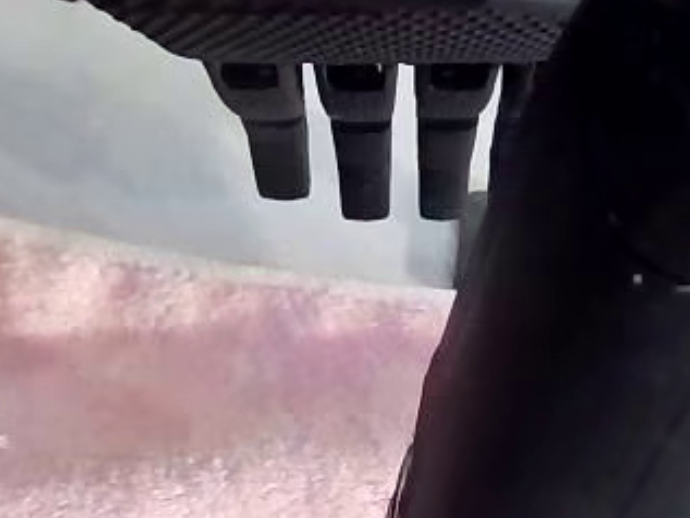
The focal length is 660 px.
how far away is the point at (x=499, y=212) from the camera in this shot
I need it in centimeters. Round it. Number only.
6
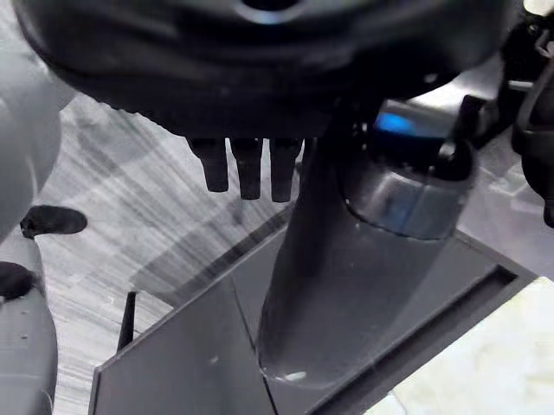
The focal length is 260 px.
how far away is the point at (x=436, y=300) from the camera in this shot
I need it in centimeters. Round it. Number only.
34
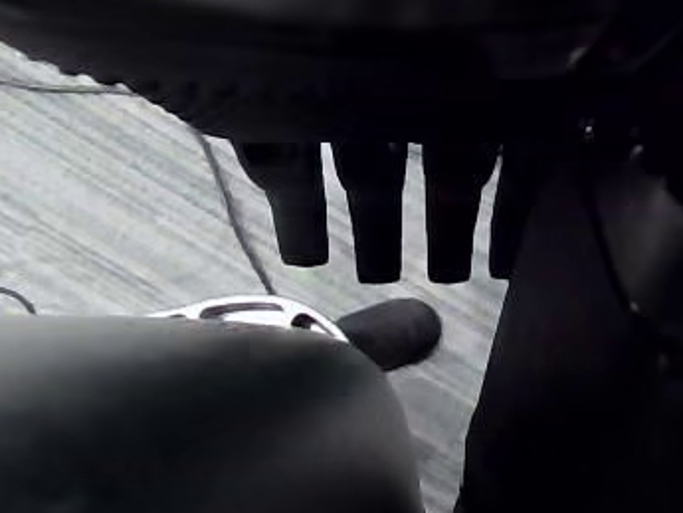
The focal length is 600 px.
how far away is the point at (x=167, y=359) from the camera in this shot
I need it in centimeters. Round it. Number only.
7
